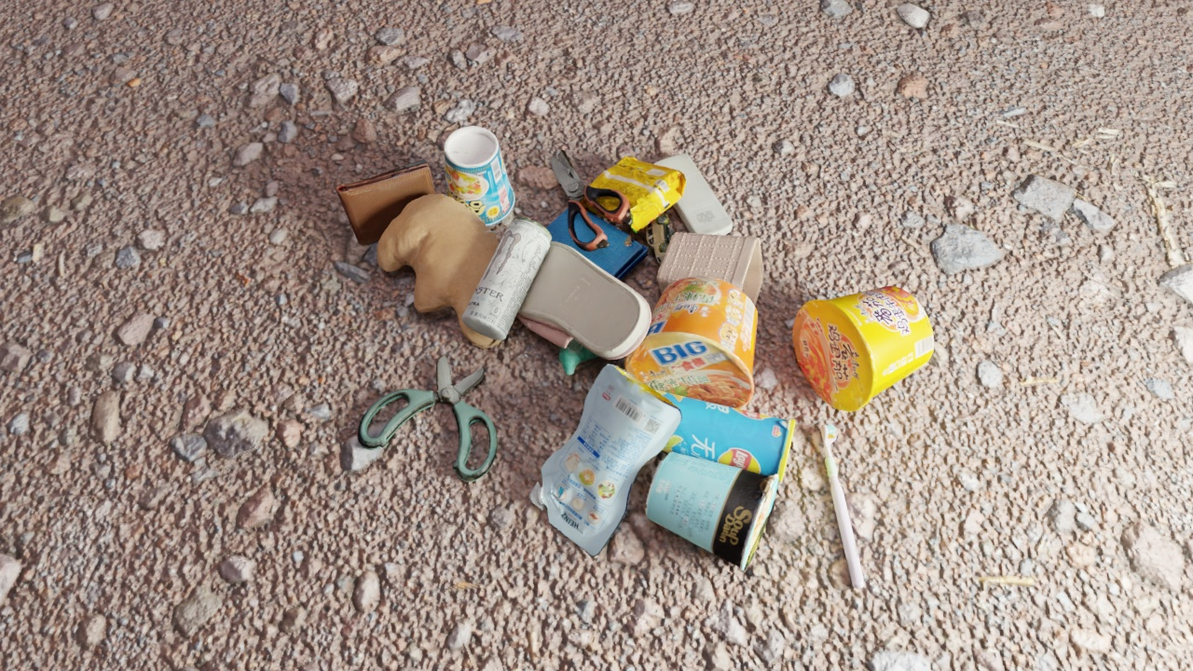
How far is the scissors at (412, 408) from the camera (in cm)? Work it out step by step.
Edge pixels: (364, 413), (494, 457)
Actual size across the line of sight ≈ 16.3 cm
Size in pixels = √((494 - 364)² + (457 - 413)²) = 137 px
Focal length ≈ 860 px
Distance = focal length · actual size / size in pixels = 860 · 16.3 / 137 = 102.3 cm
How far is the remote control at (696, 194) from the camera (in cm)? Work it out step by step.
Edge pixels: (666, 157), (717, 234)
Actual size across the line of sight ≈ 12.9 cm
Size in pixels = √((717 - 666)² + (234 - 157)²) = 92 px
Distance = focal length · actual size / size in pixels = 860 · 12.9 / 92 = 120.6 cm
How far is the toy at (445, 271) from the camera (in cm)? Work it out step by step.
Edge pixels: (386, 228), (499, 342)
Actual size across the line of sight ≈ 20.6 cm
Size in pixels = √((499 - 386)² + (342 - 228)²) = 161 px
Distance = focal length · actual size / size in pixels = 860 · 20.6 / 161 = 110.0 cm
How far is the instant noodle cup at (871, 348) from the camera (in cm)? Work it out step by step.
Edge pixels: (792, 346), (934, 346)
Actual size across the line of sight ≈ 16.8 cm
Size in pixels = 934 - 792 = 142 px
Distance = focal length · actual size / size in pixels = 860 · 16.8 / 142 = 101.7 cm
